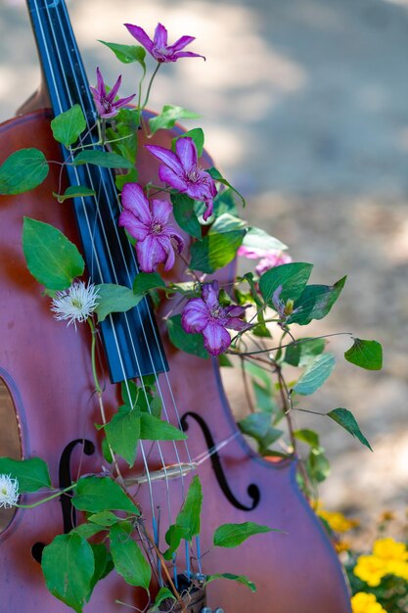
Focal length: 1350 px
Whats the length of the purple clematis flower at [150, 228] Roughly 10cm
Longest visible extent of the violin bridge? Roughly 8cm
What depth would a depth sensor at the camera report for the white spiky flower at [75, 303]? Roughly 138cm
Please, the length of the green leaf at [186, 519]? Roughly 9cm
Check the length of the violin f-hole at [67, 495]. Roughly 14cm
